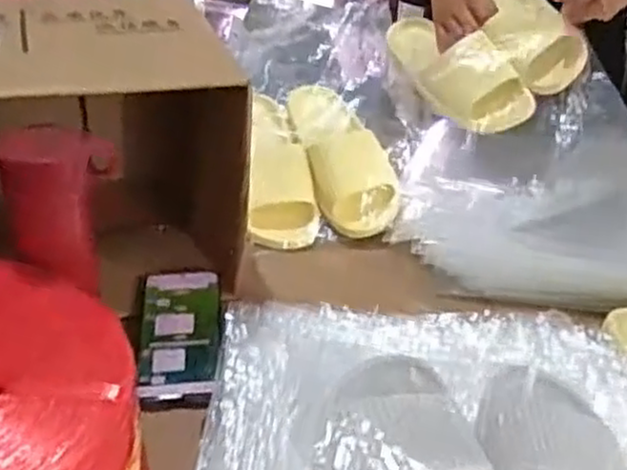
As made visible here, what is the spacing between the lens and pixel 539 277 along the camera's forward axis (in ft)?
2.609

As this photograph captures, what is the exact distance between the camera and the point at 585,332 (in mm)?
695

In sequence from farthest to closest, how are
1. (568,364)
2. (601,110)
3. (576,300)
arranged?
(601,110)
(576,300)
(568,364)

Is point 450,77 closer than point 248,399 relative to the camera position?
No

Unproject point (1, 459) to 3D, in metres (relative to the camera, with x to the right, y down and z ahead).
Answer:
(-0.184, 0.132, 0.458)

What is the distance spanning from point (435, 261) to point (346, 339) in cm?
21.3

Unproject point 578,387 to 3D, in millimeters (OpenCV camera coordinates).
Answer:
(222, 128, 617)

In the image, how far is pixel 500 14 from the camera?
99.8cm

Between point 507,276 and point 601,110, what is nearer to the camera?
point 507,276

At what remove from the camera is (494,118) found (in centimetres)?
94.7

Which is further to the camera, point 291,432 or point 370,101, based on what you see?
point 370,101

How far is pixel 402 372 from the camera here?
60.1 centimetres

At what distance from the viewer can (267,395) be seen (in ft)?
1.940

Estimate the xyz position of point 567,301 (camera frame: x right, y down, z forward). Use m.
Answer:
(0.272, 0.072, 0.787)

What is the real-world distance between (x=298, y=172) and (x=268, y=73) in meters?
0.194

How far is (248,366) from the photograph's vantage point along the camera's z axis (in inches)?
23.89

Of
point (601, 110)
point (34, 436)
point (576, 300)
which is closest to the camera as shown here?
point (34, 436)

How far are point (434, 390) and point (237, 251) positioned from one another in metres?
0.282

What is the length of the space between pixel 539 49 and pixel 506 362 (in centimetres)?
50.5

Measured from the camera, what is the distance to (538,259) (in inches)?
31.49

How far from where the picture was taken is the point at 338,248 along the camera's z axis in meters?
0.886

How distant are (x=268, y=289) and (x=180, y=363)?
14.6cm

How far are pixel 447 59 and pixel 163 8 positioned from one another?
0.391 meters
